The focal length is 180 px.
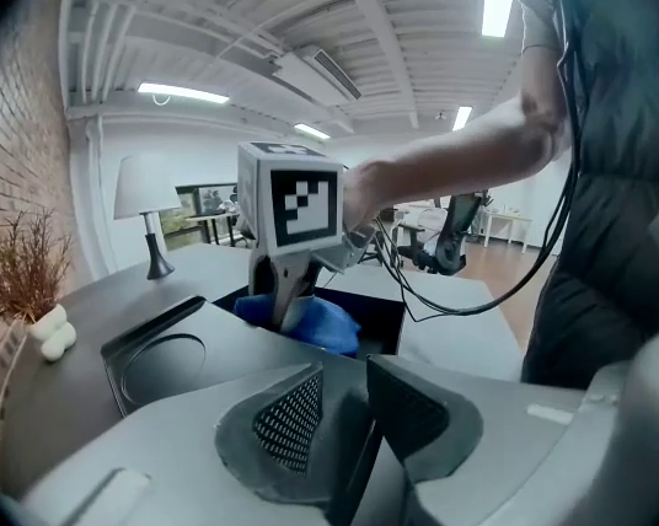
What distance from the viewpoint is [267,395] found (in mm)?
67

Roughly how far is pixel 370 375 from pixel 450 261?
1431 mm

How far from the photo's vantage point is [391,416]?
0.256 ft

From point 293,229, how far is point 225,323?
13.9 cm

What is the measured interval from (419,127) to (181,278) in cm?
531.8

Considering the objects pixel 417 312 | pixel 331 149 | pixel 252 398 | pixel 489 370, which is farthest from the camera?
pixel 331 149

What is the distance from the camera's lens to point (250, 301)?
0.629 ft

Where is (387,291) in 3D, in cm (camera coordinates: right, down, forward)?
(12.5, 6.2, 38.3)

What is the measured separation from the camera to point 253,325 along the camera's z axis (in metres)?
0.184

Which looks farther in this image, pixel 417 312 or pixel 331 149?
pixel 331 149

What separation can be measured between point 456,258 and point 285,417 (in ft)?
4.991

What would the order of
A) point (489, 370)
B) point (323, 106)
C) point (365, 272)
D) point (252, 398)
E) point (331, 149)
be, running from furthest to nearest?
point (331, 149), point (323, 106), point (365, 272), point (489, 370), point (252, 398)

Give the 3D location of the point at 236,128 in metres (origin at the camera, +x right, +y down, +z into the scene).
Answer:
(-1.906, -2.710, 3.094)

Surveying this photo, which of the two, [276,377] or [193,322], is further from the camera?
[193,322]

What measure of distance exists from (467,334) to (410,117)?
5.029m

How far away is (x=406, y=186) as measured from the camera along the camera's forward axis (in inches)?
6.68

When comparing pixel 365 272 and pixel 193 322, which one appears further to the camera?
pixel 365 272

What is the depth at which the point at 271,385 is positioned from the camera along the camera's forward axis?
7.5 cm

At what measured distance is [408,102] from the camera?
2.878 m

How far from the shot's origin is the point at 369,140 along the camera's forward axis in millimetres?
4149

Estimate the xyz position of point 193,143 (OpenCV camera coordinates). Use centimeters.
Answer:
(-256.1, -222.6, 271.8)

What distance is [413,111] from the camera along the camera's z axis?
3.042 meters
